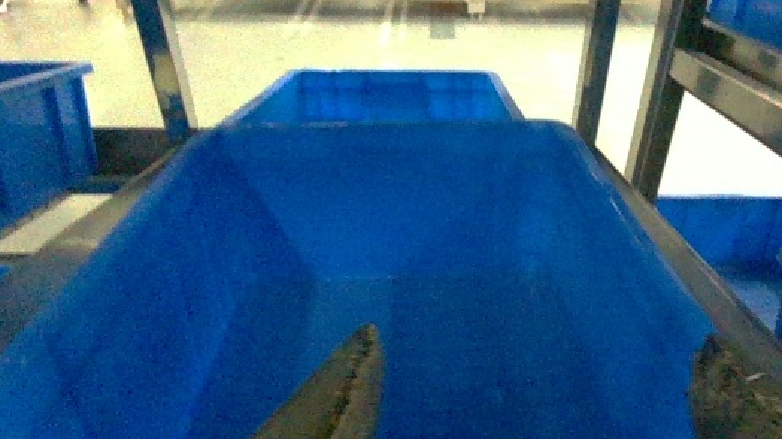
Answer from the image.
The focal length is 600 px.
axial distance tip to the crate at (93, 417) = 5 inches
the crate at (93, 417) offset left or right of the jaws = left: 8 inches
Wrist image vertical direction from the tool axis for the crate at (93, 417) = down
